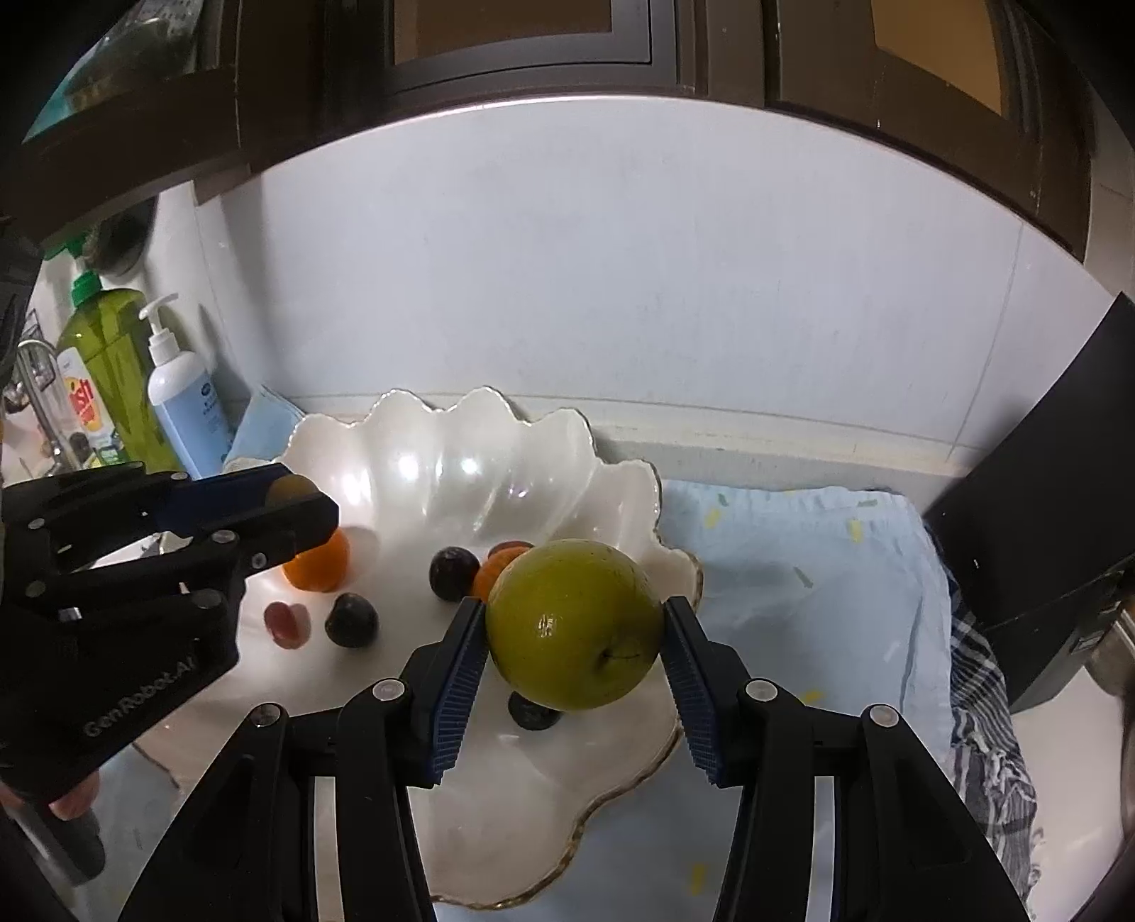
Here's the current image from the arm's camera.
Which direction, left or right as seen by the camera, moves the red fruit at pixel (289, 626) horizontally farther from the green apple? left
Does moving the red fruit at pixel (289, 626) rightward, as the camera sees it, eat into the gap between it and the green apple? yes
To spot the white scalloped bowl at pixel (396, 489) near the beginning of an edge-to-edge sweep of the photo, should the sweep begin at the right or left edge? left
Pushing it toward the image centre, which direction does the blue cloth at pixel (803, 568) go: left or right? left
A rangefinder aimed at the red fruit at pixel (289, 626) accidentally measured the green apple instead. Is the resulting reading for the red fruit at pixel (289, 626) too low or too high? too low
